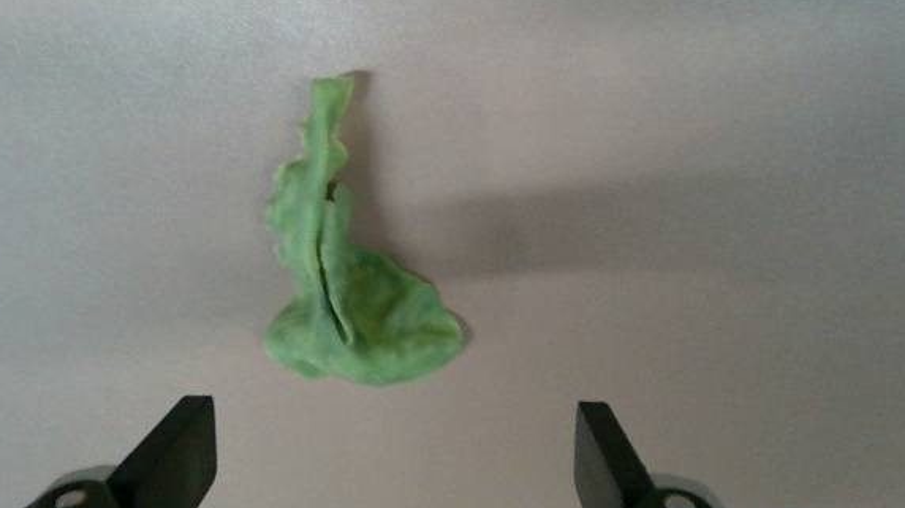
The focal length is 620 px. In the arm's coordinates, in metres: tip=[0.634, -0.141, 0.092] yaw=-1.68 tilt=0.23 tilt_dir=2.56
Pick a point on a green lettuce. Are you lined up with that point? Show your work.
Green lettuce: pixel (347, 296)
Going straight down, the gripper lands at: (434, 282)
Offset right in the picture ≈ -0.031 m
Offset up in the picture ≈ 0.005 m, ignoring height (the point only appears below the landing spot because of the viewpoint)
Picture right, in the arm's axes = (cos(yaw), sin(yaw)) = (cos(-1.68), sin(-1.68)) = (-0.109, -0.994)
Picture up, in the arm's axes = (-sin(yaw), cos(yaw)) = (0.994, -0.109)
Move = offset right × picture right + offset up × picture up = -0.031 × (-0.109, -0.994) + 0.005 × (0.994, -0.109) = (0.008, 0.030) m
Goal = tip + move = (0.634, -0.141) + (0.008, 0.030) = (0.642, -0.111) m
Distance to move = √(0.008² + 0.030²) = 0.031 m
Lined up (within 0.02 m)? 0.031 ≥ 0.02, so no
